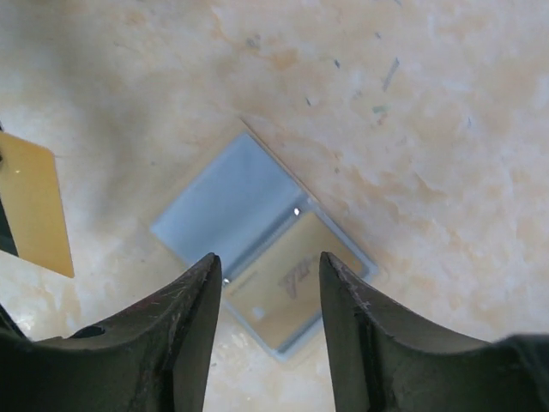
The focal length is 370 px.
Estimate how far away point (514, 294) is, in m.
0.269
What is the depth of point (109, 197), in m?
0.270
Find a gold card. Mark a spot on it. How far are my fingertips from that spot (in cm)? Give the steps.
Where the fingertips would meet: pixel (270, 260), depth ≈ 14.9 cm
Gold card: pixel (273, 293), depth ≈ 25.6 cm
Forward = object depth − fingertip depth = 25.6 − 14.9 = 10.7 cm
Right of the fingertips ≈ -0.1 cm
Down from the fingertips ≈ 3.8 cm
Straight-line distance = √(forward² + right² + down²) = √(10.7² + (-0.1)² + 3.8²) = 11.4 cm
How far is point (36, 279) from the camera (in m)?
0.273
